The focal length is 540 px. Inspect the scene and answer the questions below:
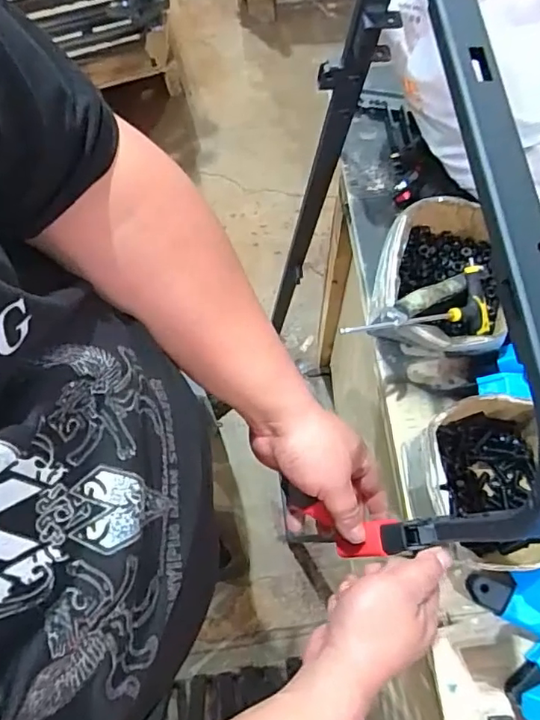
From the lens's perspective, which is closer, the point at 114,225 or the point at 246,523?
the point at 114,225

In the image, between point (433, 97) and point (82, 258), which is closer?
point (82, 258)

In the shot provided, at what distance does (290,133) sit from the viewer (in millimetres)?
1604

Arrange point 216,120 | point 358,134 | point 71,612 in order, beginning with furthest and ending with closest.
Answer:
point 216,120
point 358,134
point 71,612

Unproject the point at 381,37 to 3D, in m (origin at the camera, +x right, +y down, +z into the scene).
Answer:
(0.111, -0.322, 0.545)

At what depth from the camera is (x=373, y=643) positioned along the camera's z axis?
36.2cm

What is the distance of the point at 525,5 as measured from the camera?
484 millimetres

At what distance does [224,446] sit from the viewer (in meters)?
1.321

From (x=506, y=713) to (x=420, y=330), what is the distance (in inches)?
14.94

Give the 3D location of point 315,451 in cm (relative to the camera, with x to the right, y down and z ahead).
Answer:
(3.6, 7.1, 42.1)

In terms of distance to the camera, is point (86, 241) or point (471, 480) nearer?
point (86, 241)

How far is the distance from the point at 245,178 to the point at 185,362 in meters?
1.300

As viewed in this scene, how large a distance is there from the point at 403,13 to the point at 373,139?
19.6 centimetres

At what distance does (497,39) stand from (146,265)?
1.331 ft

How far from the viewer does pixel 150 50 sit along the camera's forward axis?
1478mm

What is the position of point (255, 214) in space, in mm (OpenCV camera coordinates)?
(-41, -417, 1561)

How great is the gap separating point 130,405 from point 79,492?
0.050 metres

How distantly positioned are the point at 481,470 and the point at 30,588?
1.582 ft

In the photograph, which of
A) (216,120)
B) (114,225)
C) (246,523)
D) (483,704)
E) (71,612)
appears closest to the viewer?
(71,612)

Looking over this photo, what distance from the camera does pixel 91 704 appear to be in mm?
240

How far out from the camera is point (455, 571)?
0.557 meters

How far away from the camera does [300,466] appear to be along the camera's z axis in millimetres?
421

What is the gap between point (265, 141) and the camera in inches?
63.62
